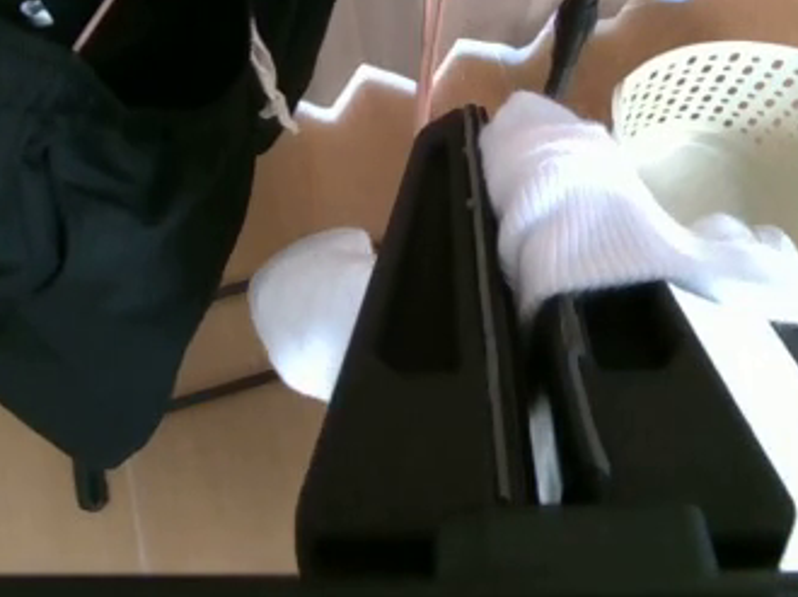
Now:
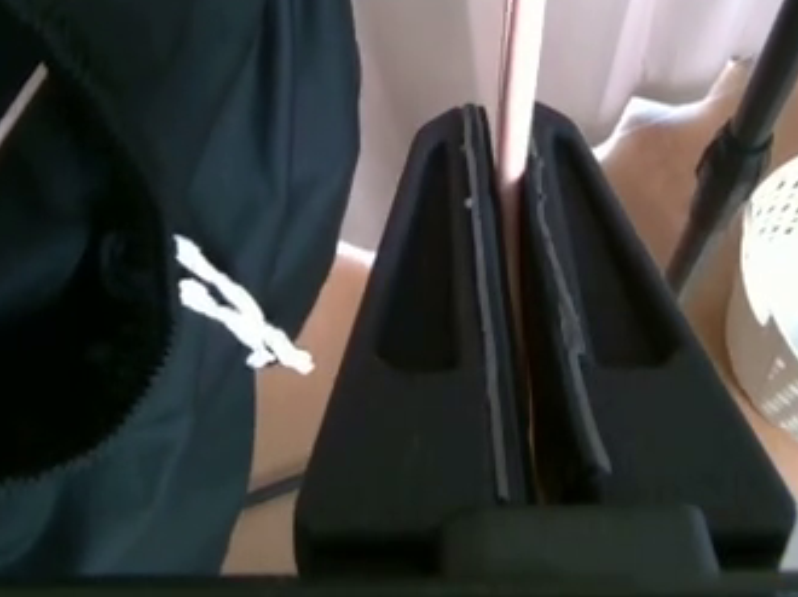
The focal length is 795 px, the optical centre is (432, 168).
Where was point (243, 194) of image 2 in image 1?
[267, 4]
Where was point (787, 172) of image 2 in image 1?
[657, 65]
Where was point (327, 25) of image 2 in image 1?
out of view
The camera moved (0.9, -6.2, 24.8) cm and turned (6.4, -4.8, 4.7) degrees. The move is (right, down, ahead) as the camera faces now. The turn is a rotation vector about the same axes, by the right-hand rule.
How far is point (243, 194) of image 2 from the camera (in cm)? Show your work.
In image 1: (267, 4)
Lens distortion: small
Without the rotation = (267, 4) rotated by (-6.4, 4.8, -4.7) degrees = (329, 107)
Shift in y = 107 - 194 = -87 px
Pixels from centre = 107 - 168 = -61 px
Depth = (focal length * move down - pixels from centre * move ahead) / shift = (795 * (-6.2) - (-61) * 24.8) / (-87) = (-4929 - (-1512.8)) / (-87) = -3416.2 / (-87) = 39.3 cm
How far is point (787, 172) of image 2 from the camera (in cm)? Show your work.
In image 1: (657, 65)
Lens distortion: small
Without the rotation = (657, 65) rotated by (-6.4, 4.8, -4.7) degrees = (722, 132)
Shift in x = 722 - 787 = -65 px
Pixels from centre = 722 - 432 = 290 px
Depth = (focal length * move right - pixels from centre * move ahead) / shift = (795 * 0.9 - 290 * 24.8) / (-65) = (715.5 - 7192) / (-65) = -6476.5 / (-65) = 99.6 cm
